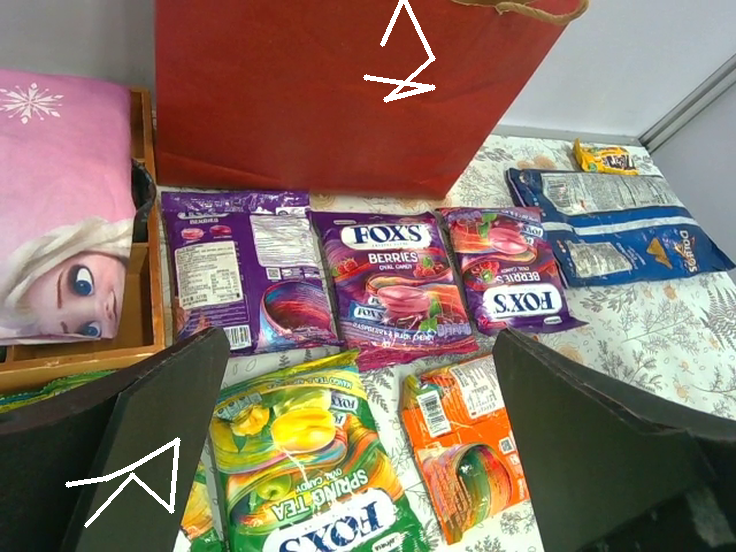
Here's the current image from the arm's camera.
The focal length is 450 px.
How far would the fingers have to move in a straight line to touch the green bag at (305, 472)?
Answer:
20.2 centimetres
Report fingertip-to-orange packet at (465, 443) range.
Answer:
26.8 centimetres
